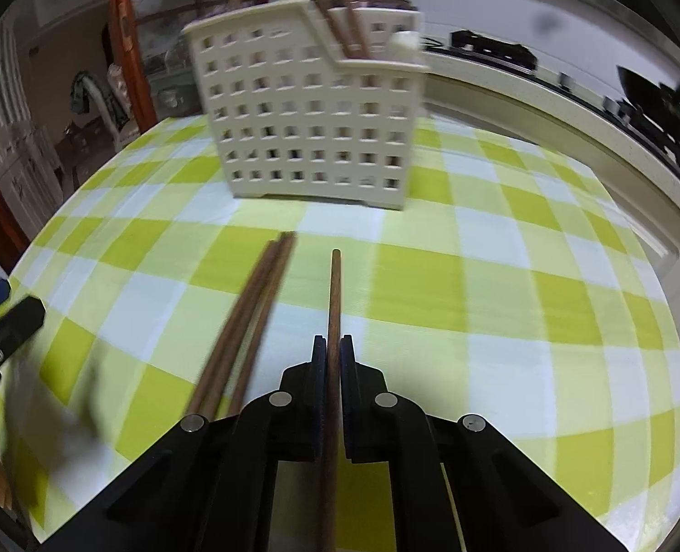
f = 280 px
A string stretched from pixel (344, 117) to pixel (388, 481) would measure 19 centimeters.
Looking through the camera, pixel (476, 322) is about 14 centimeters away.
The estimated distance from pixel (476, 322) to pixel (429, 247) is 6 centimeters.
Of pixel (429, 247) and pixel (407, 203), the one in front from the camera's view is pixel (429, 247).
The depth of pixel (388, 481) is 9 centimeters.
